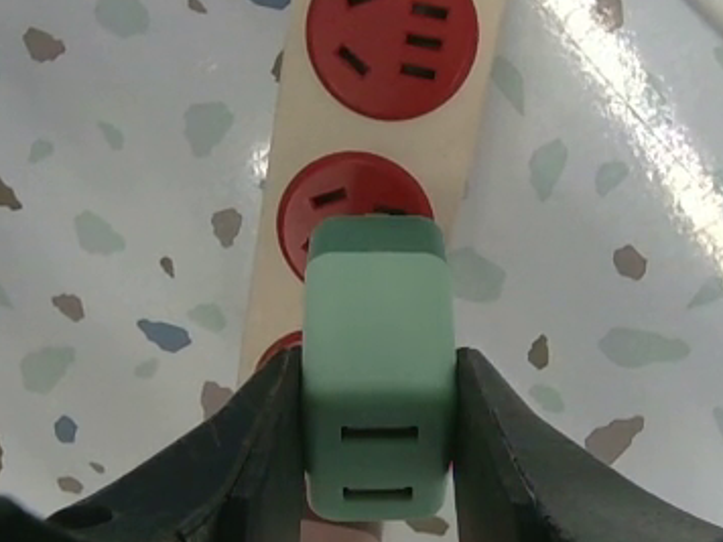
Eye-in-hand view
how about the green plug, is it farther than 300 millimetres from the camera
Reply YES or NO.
NO
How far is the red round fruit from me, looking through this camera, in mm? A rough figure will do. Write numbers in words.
Can't see any red round fruit
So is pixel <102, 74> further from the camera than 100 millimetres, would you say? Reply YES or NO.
YES
